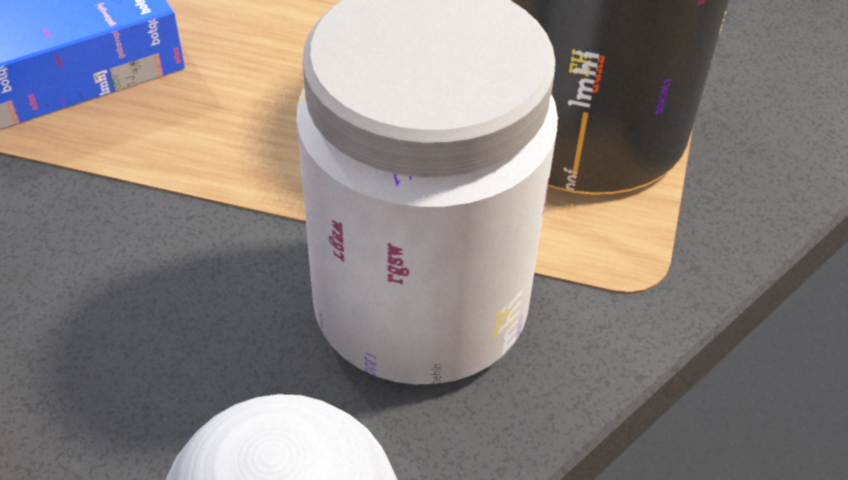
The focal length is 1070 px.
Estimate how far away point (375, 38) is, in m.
0.256
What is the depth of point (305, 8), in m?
0.426
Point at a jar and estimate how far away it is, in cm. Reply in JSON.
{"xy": [425, 180], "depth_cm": 24.7}
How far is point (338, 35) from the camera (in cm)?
25.6
